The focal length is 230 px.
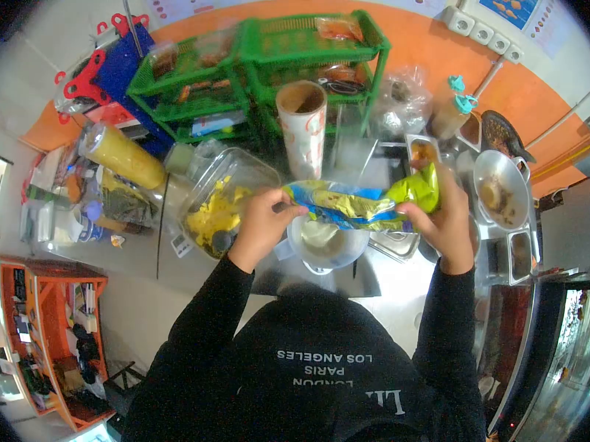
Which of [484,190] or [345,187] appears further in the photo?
[484,190]

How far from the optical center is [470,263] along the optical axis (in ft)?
0.801

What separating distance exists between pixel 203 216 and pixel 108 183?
32.8 centimetres

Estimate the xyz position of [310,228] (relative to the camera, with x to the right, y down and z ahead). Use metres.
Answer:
(0.038, 0.019, 0.555)

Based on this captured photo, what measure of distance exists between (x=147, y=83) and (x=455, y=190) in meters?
0.718

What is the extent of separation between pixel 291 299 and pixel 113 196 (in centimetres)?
61.6

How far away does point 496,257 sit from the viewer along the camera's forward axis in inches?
22.17

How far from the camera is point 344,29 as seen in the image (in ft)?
1.233

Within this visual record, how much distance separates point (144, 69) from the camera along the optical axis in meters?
0.411

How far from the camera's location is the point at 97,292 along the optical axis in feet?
4.405

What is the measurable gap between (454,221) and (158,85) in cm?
72.6

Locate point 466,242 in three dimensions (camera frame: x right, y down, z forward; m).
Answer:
(0.227, 0.027, 0.234)

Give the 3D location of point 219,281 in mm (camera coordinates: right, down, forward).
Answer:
(-122, 98, 344)

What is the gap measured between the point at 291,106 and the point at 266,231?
10.11 inches

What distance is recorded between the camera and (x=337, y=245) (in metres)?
0.542

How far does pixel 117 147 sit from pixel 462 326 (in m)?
0.928

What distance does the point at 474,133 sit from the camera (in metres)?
0.574

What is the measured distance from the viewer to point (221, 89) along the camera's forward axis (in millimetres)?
569

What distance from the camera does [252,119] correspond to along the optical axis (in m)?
0.658
